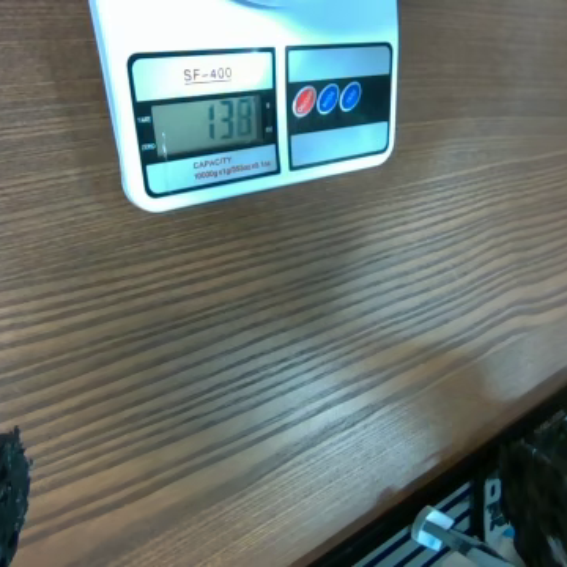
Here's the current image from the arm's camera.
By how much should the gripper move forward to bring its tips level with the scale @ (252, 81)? 16.5 cm more.
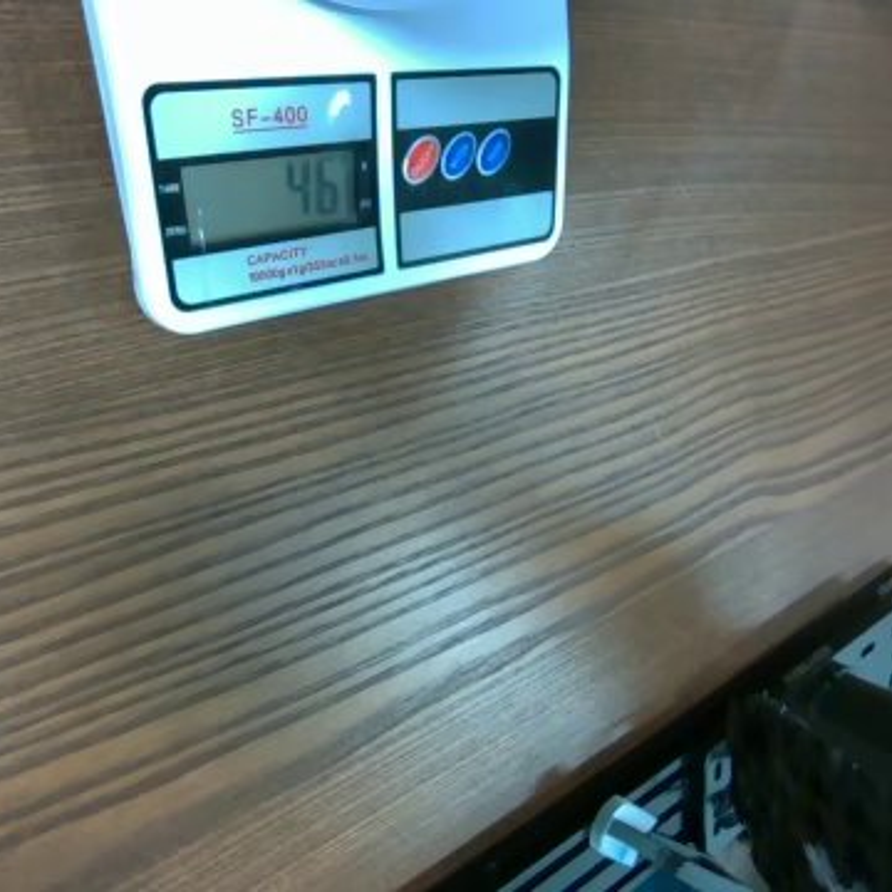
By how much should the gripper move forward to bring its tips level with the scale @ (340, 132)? 16.5 cm more.
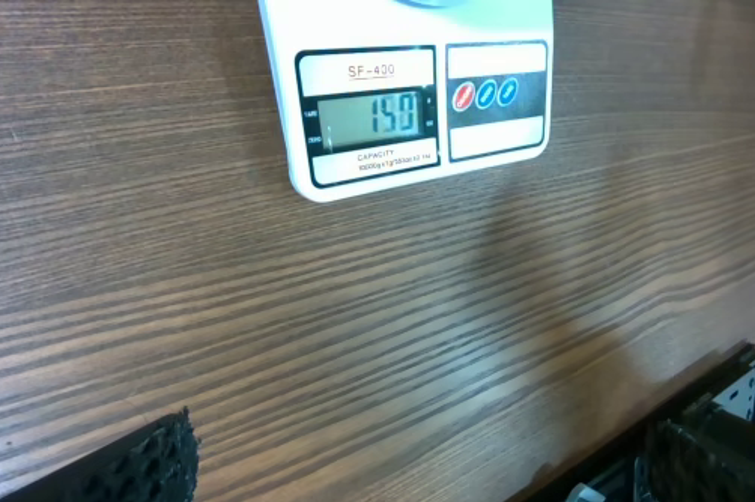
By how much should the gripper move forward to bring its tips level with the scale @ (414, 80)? 16.5 cm more.
